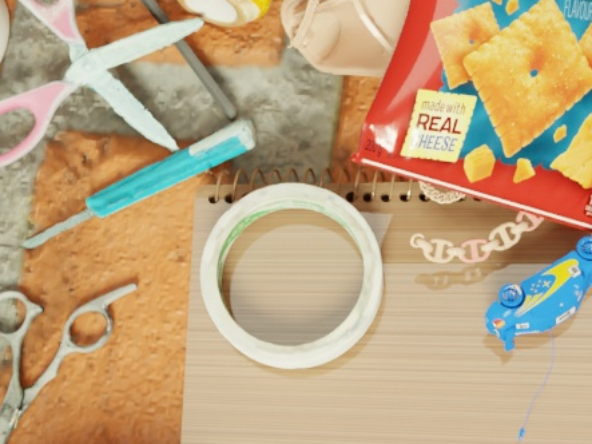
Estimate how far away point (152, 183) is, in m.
0.69
